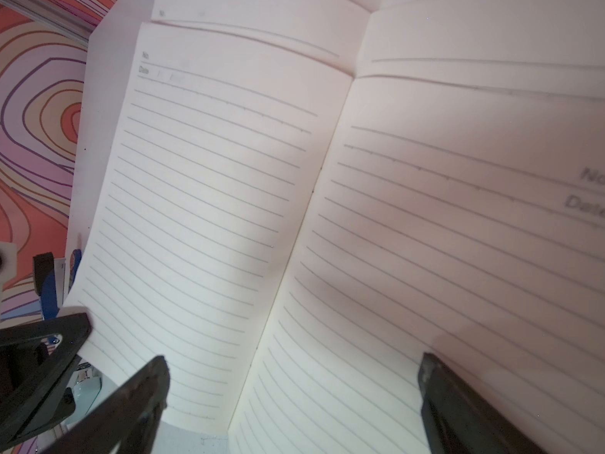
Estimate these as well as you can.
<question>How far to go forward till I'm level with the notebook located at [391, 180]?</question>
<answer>approximately 4.3 cm</answer>
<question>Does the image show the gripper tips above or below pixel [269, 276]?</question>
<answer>below</answer>
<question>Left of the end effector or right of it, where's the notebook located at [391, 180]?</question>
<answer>right</answer>
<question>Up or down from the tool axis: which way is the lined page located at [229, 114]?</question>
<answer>up</answer>
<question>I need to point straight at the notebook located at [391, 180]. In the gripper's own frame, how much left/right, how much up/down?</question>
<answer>3.9 cm to the right / 5.4 cm up</answer>
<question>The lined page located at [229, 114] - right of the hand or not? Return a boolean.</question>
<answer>false</answer>
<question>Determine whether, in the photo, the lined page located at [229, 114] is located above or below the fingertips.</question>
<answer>above</answer>
